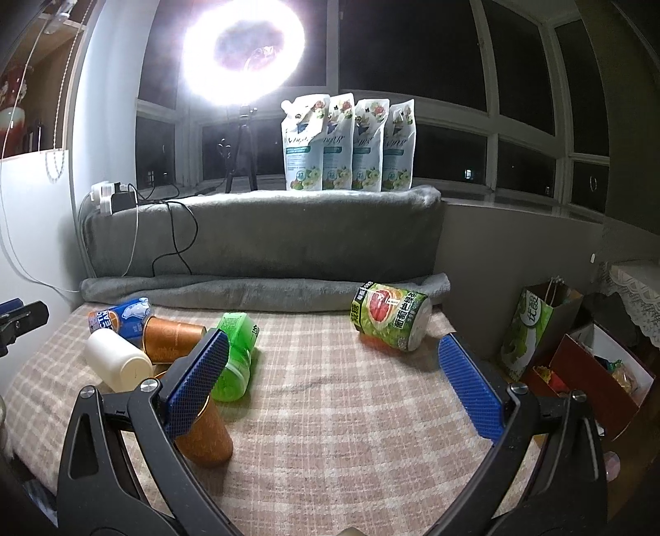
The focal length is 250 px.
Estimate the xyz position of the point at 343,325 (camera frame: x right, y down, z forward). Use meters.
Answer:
(0.019, 0.106, 0.408)

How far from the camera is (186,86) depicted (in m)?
0.884

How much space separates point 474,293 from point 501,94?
1.315 m

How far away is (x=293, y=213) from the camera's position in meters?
0.432

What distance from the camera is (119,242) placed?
425 millimetres

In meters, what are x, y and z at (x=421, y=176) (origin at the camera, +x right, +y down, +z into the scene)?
(0.459, -0.430, 1.191)

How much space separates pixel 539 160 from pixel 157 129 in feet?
6.968

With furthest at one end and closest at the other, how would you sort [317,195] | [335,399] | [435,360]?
[317,195], [435,360], [335,399]

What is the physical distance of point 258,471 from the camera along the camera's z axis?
167 mm

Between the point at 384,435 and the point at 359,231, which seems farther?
the point at 359,231

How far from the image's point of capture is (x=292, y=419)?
0.759 feet

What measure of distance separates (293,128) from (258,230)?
0.831ft

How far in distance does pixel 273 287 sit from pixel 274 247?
7.4 cm

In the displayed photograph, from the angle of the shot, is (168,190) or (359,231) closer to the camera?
(359,231)

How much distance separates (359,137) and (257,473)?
0.601 metres

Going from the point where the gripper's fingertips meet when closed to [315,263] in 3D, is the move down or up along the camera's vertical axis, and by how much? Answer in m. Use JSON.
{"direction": "up", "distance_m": 0.031}

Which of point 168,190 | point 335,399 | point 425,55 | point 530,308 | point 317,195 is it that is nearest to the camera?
point 335,399

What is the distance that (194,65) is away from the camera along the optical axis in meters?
0.376

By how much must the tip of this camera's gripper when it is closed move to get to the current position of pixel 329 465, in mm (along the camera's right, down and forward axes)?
(-3, 154, 50)

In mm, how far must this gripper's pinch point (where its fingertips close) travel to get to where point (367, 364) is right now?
222

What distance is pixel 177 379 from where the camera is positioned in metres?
0.069

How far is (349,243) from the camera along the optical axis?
45.6 centimetres

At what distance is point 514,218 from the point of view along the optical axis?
45.7cm

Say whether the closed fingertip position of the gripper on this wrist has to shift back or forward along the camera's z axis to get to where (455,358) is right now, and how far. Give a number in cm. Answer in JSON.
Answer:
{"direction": "back", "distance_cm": 3.5}

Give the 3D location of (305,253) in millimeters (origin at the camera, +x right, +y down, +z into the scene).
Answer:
(-47, -12, 459)

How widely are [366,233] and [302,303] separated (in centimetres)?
16.6
